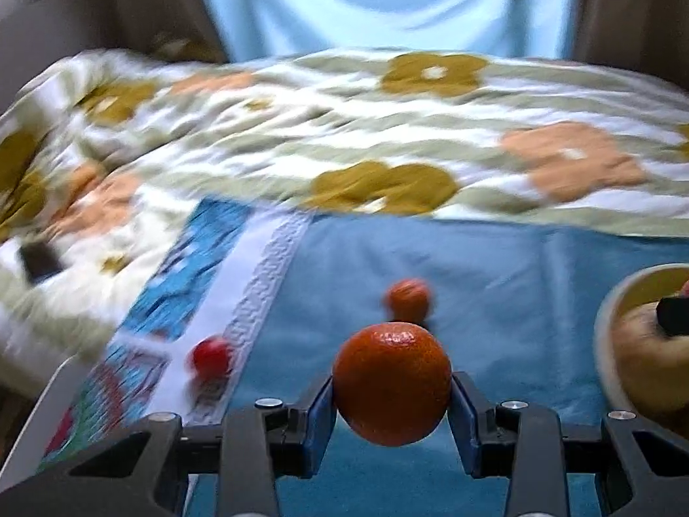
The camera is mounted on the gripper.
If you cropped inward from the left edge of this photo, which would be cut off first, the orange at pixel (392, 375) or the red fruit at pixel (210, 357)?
The red fruit
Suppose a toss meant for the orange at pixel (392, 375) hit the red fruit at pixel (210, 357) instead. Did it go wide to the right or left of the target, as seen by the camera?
Left
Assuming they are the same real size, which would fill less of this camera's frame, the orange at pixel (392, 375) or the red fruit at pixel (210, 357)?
The red fruit
